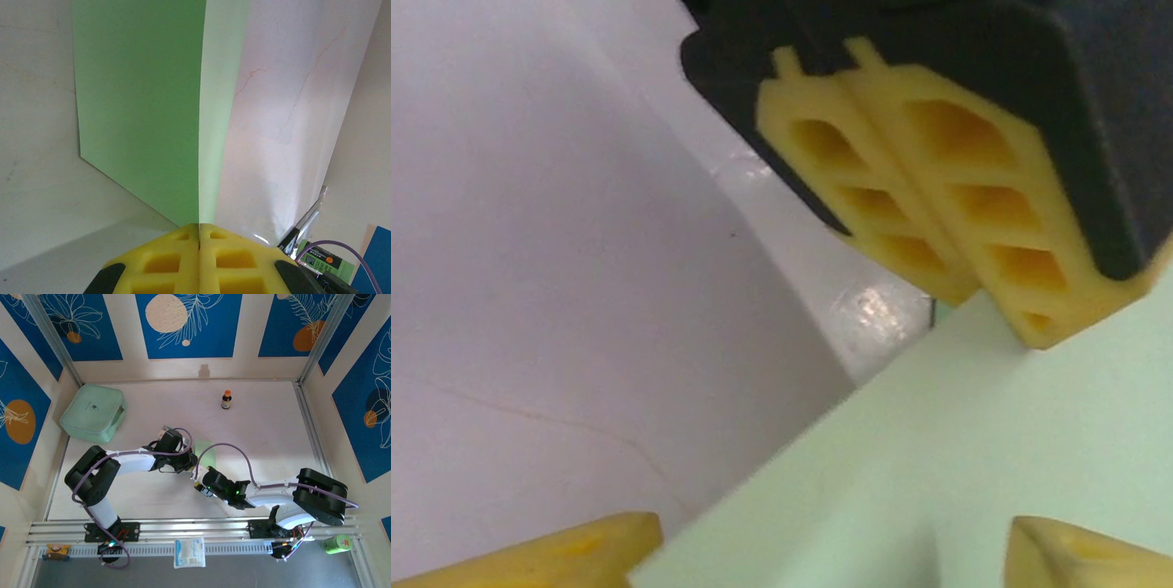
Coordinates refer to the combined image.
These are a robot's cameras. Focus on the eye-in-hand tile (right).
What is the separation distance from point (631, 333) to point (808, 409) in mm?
40

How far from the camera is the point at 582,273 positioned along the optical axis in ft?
0.46

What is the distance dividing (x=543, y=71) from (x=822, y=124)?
4.02 inches

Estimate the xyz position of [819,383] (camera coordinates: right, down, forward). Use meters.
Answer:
(0.008, 0.019, 0.141)

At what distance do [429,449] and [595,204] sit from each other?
0.190ft

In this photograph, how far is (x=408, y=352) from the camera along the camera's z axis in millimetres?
125

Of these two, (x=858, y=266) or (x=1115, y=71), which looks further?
(x=858, y=266)

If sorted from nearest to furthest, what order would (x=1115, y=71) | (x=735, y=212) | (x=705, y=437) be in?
(x=1115, y=71) → (x=705, y=437) → (x=735, y=212)

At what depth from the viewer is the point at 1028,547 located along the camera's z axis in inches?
3.19

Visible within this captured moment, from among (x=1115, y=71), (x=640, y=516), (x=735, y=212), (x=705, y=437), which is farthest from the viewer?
(x=735, y=212)

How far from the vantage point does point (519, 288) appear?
13.5 centimetres

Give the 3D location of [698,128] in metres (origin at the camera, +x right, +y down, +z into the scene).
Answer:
(-0.020, -0.039, 0.158)

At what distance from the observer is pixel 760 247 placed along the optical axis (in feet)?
0.49

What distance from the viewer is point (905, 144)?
0.06 meters

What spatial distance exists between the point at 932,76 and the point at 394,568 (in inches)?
4.57

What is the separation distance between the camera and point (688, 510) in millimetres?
126

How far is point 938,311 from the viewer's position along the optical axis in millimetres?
152

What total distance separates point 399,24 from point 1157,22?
0.512 ft

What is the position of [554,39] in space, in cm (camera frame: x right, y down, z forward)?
(-5.3, -6.0, 15.8)

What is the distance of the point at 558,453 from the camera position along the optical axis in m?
0.12

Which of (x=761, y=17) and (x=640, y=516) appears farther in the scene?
(x=640, y=516)

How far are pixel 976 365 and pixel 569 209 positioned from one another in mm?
91

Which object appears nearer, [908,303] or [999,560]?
[999,560]
